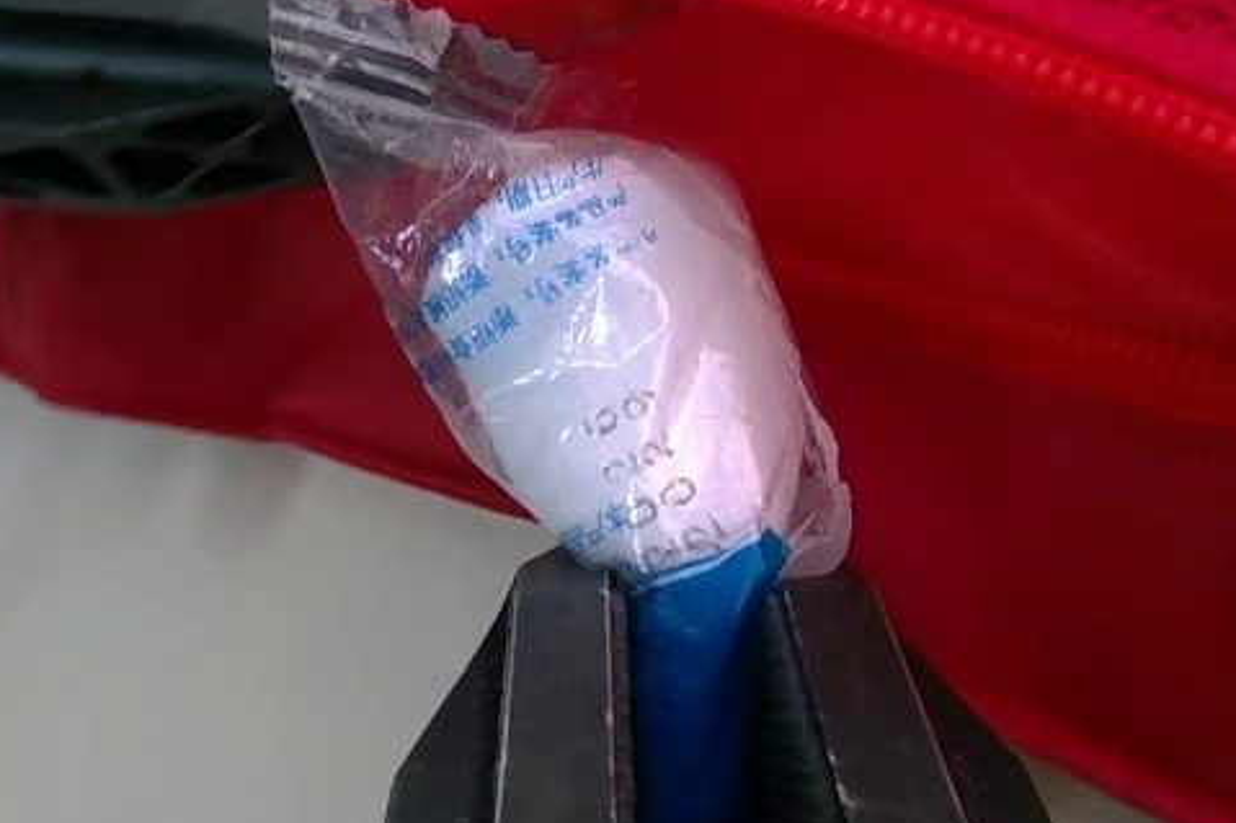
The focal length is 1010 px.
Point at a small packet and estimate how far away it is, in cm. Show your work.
Pixel: (568, 274)
Edges: (485, 470), (794, 345)
Span in the image = sqrt((794 - 485)^2 + (470 - 345)^2) = 333 px
Real span ≈ 2.7 cm
Depth = focal length * real span / span in the image = 1010 * 2.7 / 333 = 8.2 cm
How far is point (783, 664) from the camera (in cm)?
6.8
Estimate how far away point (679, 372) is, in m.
0.08
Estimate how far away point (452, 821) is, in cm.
6.2
